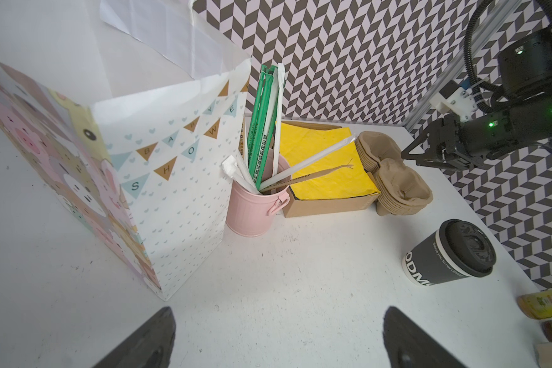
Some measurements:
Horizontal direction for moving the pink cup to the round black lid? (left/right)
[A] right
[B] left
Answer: A
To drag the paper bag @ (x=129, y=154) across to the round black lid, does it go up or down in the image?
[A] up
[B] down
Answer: B
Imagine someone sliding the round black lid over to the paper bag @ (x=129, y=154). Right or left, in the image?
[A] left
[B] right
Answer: A
